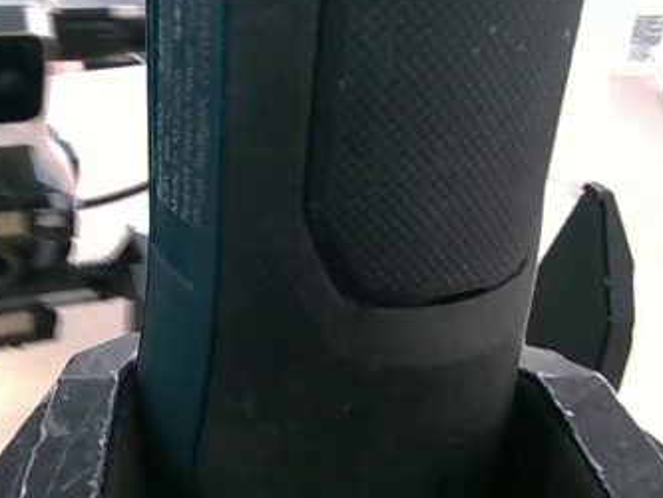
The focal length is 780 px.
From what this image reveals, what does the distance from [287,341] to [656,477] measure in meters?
0.033

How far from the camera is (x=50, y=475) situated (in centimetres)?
6.4

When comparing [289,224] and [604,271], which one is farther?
[604,271]

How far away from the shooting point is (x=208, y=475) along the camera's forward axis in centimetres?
7.1

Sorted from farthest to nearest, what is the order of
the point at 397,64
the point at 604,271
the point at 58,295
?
the point at 58,295, the point at 604,271, the point at 397,64

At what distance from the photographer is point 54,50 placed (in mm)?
212

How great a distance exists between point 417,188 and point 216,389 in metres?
0.024

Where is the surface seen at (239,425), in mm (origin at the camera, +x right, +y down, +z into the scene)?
(-8, 15, 67)

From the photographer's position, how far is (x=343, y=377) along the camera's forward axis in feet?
0.213

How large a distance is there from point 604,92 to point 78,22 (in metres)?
0.528

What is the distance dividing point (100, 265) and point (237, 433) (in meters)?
0.189

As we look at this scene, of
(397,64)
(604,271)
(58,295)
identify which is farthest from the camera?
(58,295)

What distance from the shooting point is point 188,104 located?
0.063m

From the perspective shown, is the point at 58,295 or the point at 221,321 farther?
the point at 58,295

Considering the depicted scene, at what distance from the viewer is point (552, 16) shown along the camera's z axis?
0.206 ft

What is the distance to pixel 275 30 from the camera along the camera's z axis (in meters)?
0.058

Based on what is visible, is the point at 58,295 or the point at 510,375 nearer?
the point at 510,375

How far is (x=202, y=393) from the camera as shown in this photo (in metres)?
0.068

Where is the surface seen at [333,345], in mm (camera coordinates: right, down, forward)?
(0, 8, 64)

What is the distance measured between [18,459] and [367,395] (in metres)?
0.031

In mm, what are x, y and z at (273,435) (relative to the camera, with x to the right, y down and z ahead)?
(-5, 16, 67)

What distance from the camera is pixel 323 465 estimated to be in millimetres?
68
